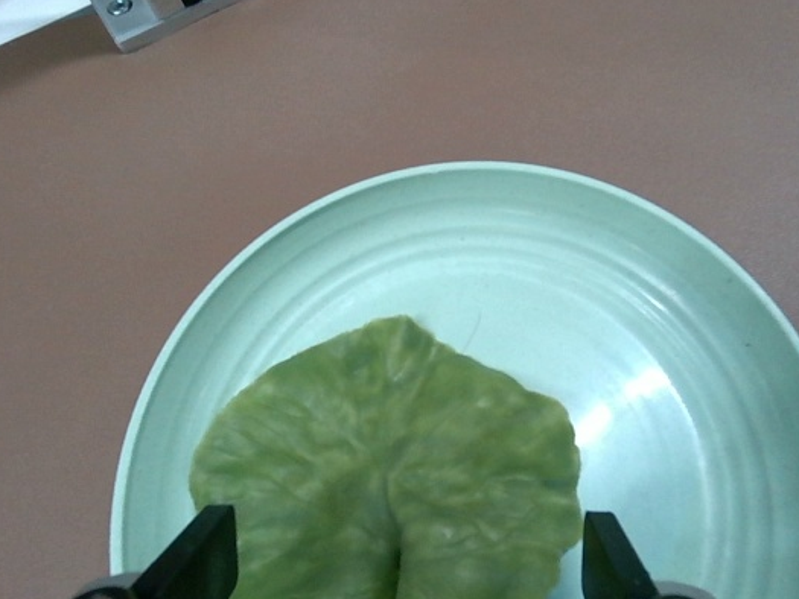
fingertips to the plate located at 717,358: 11 centimetres
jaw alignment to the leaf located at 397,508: Left: 0 centimetres; up: 1 centimetre
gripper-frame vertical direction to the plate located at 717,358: Up
